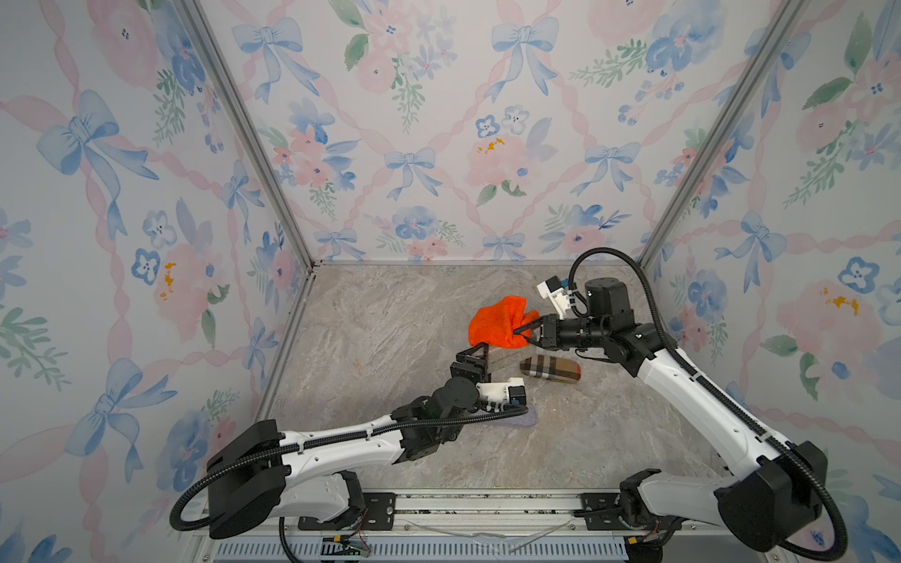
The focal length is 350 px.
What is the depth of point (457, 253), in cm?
124.3
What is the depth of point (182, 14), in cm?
69.4
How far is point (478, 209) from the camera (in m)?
1.110
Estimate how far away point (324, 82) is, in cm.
82.8
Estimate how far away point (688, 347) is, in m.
1.043
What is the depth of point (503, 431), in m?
0.874
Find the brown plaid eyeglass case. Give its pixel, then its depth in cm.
(554, 368), 94.0 cm
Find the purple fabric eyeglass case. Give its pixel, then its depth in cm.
(529, 420), 85.4 cm
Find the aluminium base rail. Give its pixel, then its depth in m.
(494, 525), 0.745 m
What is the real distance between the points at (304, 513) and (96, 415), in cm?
34.0
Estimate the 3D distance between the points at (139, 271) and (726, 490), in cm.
95.3
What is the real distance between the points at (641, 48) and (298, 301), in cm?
117.4
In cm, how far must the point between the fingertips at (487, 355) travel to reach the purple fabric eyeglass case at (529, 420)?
22.5
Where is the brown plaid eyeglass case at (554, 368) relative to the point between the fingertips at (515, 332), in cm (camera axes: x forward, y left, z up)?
19.8, -13.7, -11.6
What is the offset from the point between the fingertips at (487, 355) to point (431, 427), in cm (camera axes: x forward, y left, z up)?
-16.9, 10.9, -9.4
